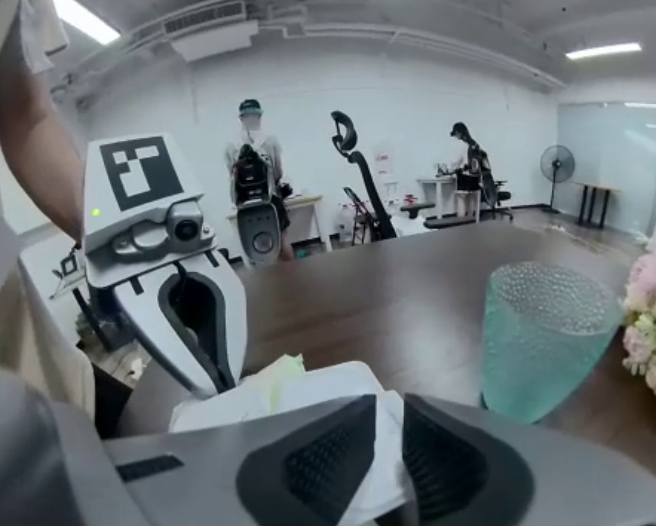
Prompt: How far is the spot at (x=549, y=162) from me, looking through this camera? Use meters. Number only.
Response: 3.12

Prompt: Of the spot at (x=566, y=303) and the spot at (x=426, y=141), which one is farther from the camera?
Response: spot at (x=426, y=141)

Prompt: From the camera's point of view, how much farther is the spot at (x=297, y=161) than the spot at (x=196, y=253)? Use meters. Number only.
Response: 3.13

